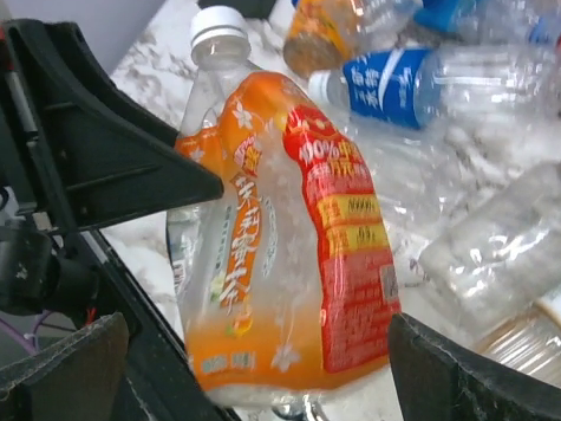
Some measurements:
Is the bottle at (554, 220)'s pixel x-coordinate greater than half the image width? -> Yes.
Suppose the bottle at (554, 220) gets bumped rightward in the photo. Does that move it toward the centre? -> No.
